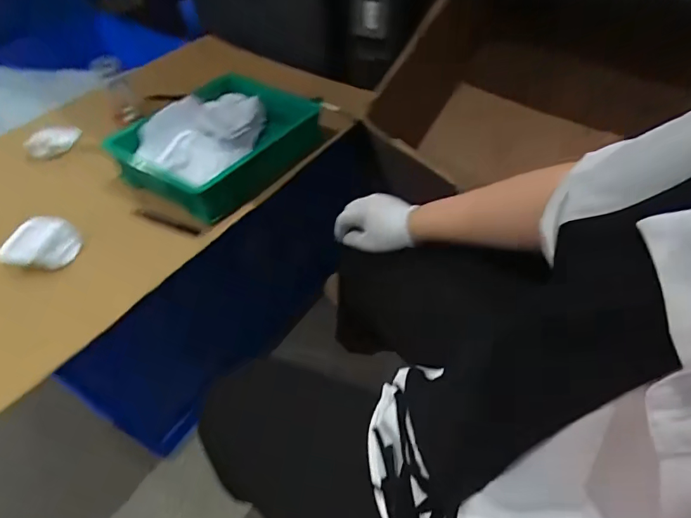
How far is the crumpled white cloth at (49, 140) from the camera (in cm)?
84.8
